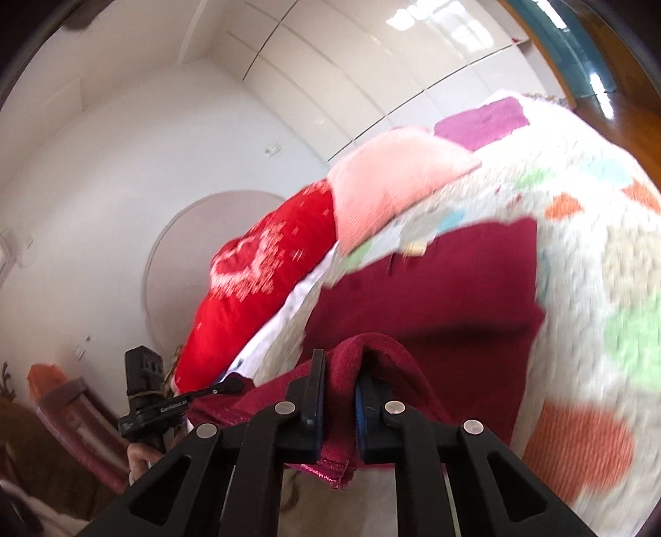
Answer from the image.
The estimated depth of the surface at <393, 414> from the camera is 7.0 centimetres.
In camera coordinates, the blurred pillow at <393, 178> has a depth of 53.7 centimetres.
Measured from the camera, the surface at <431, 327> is 26.2 centimetres away.
